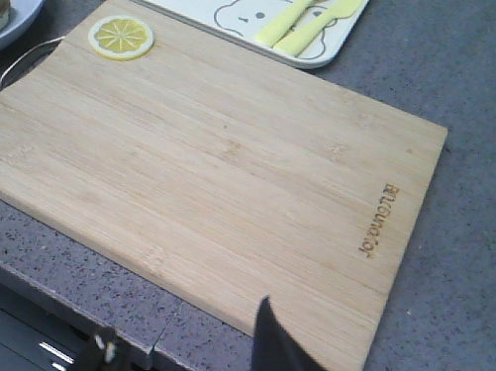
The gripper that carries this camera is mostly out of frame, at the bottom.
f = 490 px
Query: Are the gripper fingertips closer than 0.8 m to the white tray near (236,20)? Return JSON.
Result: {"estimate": true}
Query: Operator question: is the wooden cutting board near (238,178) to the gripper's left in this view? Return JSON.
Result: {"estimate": false}
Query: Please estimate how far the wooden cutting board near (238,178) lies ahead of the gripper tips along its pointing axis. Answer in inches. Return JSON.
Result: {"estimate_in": 10.0}
